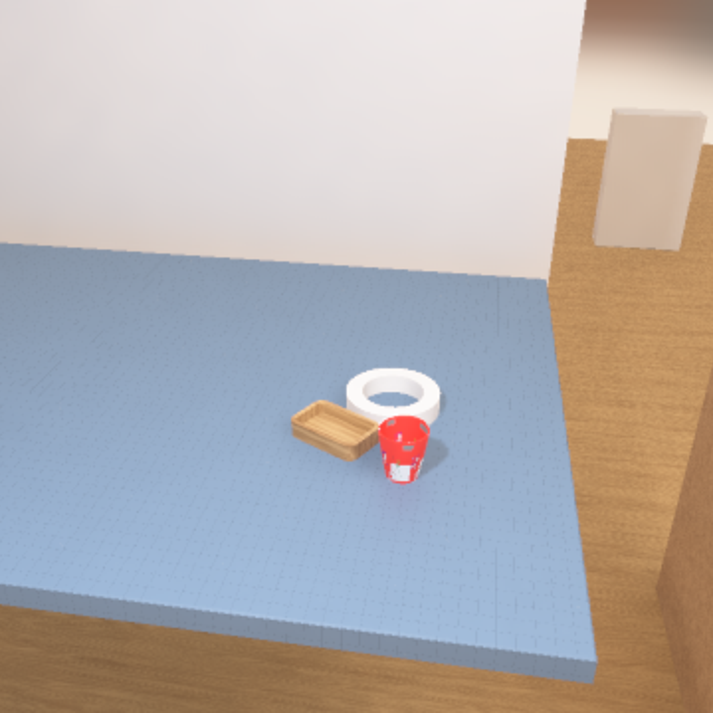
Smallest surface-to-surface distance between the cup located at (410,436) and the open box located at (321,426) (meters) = 0.032
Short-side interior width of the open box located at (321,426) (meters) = 0.049
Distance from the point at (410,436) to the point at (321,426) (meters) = 0.121
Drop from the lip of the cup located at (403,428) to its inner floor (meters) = 0.055
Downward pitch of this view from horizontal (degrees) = 28
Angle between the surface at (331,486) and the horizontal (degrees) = 0
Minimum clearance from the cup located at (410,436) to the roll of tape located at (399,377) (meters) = 0.055
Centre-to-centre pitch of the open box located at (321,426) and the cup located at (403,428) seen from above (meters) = 0.102
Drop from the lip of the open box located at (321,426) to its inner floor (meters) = 0.015
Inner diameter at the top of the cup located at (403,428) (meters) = 0.051
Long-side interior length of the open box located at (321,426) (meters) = 0.082
